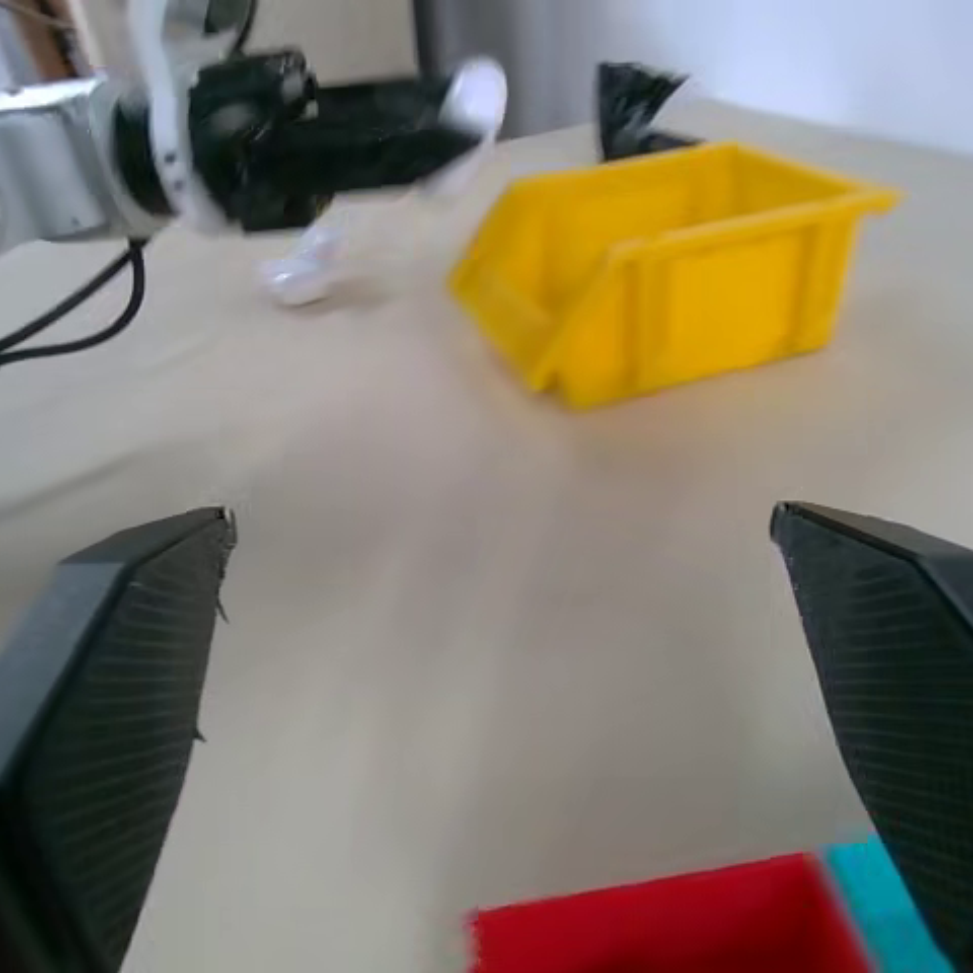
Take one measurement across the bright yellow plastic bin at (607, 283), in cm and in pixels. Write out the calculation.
Actual size: about 18.1 cm
Opposite edges: (471, 309), (853, 237)
Size in pixels = sqrt((853 - 471)^2 + (309 - 237)^2) = 389 px
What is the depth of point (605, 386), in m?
0.366
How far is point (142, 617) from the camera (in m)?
0.073
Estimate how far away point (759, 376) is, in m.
0.389
